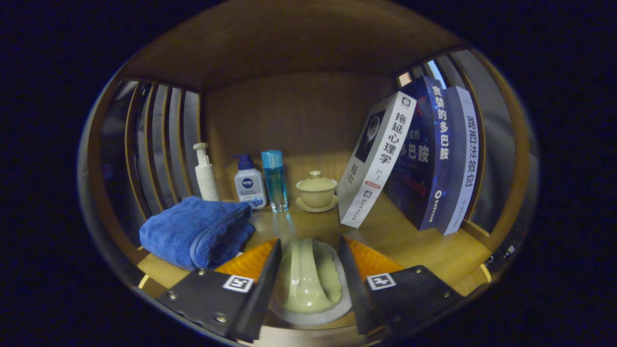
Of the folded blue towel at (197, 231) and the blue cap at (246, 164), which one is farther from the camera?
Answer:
the blue cap
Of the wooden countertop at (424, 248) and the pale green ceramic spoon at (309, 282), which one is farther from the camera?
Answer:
the wooden countertop
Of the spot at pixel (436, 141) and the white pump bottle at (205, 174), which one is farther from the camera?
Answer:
the white pump bottle at (205, 174)
